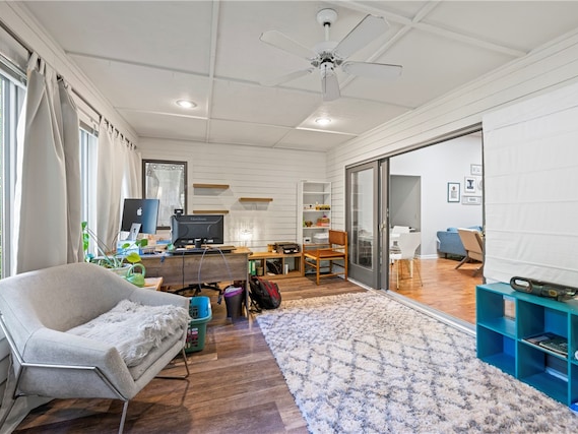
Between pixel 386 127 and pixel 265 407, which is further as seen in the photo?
pixel 386 127

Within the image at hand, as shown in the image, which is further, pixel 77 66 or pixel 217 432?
pixel 77 66

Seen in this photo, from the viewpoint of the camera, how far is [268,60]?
234cm

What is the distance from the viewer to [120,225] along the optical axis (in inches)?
140

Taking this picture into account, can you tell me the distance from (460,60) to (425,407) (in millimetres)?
2650

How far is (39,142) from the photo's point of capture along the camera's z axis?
6.07ft

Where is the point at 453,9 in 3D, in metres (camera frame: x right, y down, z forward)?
(1.04, -1.31, 1.71)

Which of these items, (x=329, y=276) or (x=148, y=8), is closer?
(x=148, y=8)

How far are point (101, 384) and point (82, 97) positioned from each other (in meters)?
2.51

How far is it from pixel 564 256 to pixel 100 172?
419 cm

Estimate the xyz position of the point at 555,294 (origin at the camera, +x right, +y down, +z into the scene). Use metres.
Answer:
(1.80, 0.52, 1.80)

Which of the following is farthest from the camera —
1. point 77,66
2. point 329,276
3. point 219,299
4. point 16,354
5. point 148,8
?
point 329,276

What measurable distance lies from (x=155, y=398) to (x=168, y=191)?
12.0 feet

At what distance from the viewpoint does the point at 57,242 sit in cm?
194

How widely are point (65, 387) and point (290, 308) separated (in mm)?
2350

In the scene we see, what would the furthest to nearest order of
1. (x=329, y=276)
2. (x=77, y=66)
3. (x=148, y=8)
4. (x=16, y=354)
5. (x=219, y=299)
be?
(x=329, y=276) → (x=219, y=299) → (x=77, y=66) → (x=148, y=8) → (x=16, y=354)

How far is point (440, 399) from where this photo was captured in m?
1.77

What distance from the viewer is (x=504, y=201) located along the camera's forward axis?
7.59 feet

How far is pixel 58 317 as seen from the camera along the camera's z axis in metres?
1.74

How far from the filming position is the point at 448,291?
13.4ft

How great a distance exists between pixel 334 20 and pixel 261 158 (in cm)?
364

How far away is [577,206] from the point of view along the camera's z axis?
1.84 m

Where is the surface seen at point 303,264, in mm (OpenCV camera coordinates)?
(280, 898, 5200)
